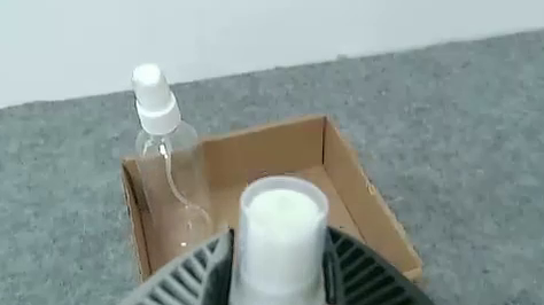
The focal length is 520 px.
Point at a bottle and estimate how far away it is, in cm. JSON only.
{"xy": [169, 157], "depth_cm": 32.4}
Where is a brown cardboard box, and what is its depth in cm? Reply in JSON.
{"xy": [307, 148], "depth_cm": 42.2}
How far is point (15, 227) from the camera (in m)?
0.392
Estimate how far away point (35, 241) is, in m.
0.383
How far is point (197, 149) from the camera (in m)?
0.337
